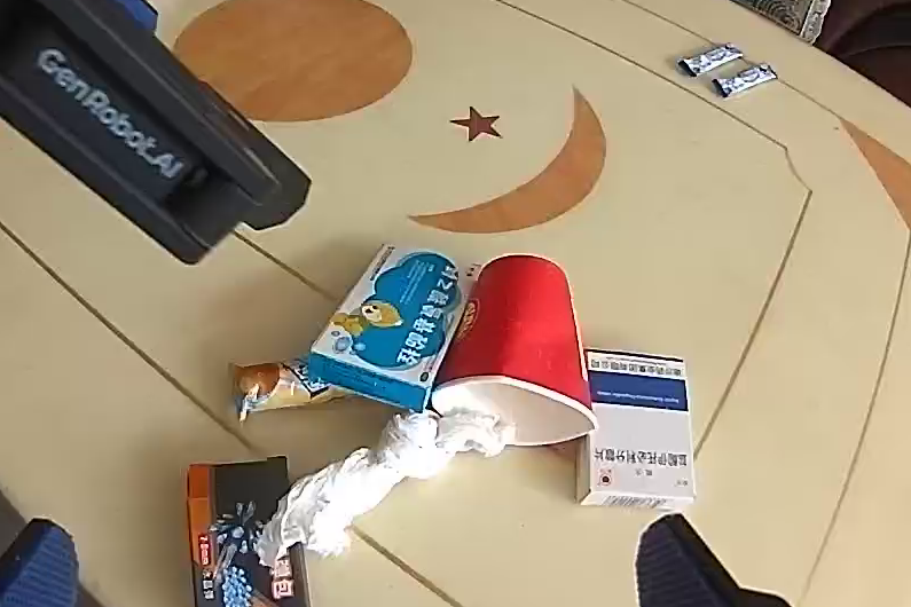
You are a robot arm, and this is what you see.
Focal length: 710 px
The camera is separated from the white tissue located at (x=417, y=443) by 33.3 cm.
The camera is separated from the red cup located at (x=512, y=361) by 32.7 cm.
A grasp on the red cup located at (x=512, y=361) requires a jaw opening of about 7.0 cm.
